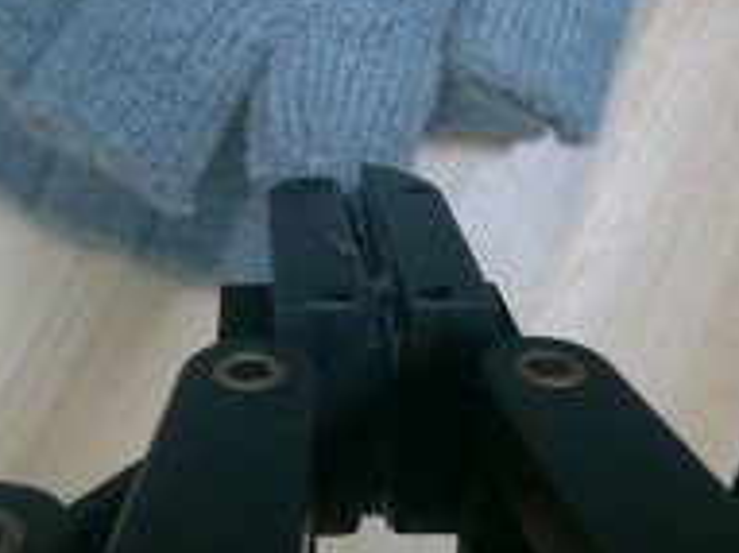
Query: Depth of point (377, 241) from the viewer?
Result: The camera is 3.8 inches from point (377, 241).
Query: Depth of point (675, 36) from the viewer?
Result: Point (675, 36) sits about 7.5 inches away.
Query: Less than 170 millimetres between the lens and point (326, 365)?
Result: yes
